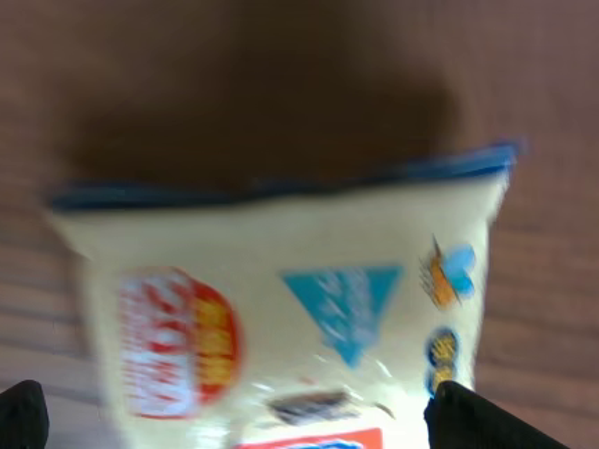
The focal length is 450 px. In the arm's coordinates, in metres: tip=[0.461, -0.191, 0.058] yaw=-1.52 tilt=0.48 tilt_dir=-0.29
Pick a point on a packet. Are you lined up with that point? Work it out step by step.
Packet: at (283, 300)
Spot straight below the gripper: (208, 365)
Offset right in the picture ≈ 0.021 m
Offset up in the picture ≈ 0.020 m
Picture right, in the arm's axes = (cos(yaw), sin(yaw)) = (cos(-1.52), sin(-1.52)) = (0.051, -0.999)
Picture up, in the arm's axes = (-sin(yaw), cos(yaw)) = (0.999, 0.051)
Move = offset right × picture right + offset up × picture up = 0.021 × (0.051, -0.999) + 0.020 × (0.999, 0.051) = (0.021, -0.020) m
Goal = tip + move = (0.461, -0.191) + (0.021, -0.020) = (0.482, -0.211) m
Length of the move = √(0.021² + (-0.020)²) = 0.029 m
Lined up (within 0.02 m)? 0.029 ≥ 0.02, so no
